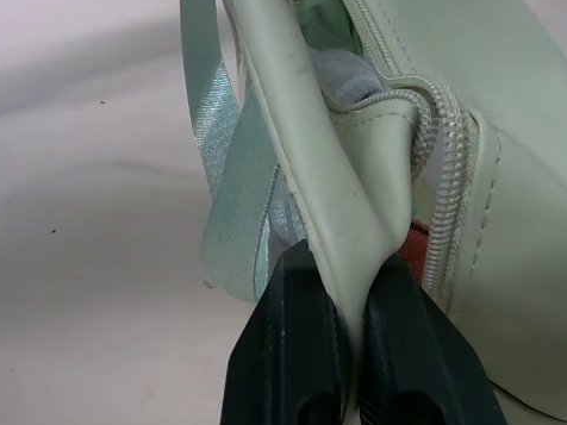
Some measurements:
depth to the spot at (145, 185) - 10.8 inches.
depth at the spot at (192, 20) - 7.2 inches.
greater camera distance (the spot at (505, 135), the spot at (366, 1)) - The spot at (366, 1).
farther from camera (the spot at (272, 237) vs the spot at (529, 224)) - The spot at (272, 237).
direct distance the spot at (192, 20)–the spot at (366, 1) - 3.6 inches.
the spot at (326, 216) camera depth - 2.7 inches.
